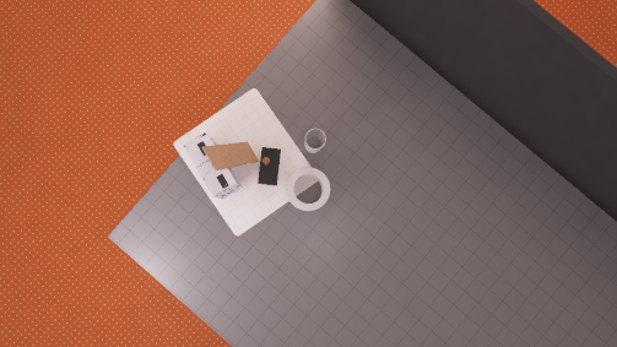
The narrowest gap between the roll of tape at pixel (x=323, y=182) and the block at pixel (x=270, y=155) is 1 in.
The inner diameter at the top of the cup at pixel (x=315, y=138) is 2 in.
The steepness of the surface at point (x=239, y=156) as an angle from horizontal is 65 degrees.
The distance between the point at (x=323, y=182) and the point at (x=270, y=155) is 6 in.
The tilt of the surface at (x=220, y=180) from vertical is 90 degrees.
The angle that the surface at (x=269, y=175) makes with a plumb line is 89 degrees.
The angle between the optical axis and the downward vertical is 7 degrees.
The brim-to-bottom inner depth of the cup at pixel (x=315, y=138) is 3 in.
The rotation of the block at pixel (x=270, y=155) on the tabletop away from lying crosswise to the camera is 84 degrees.
